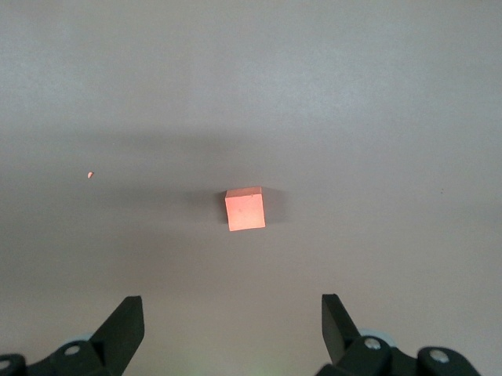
- the orange block width: 66 millimetres
- camera-to-orange block distance: 514 millimetres
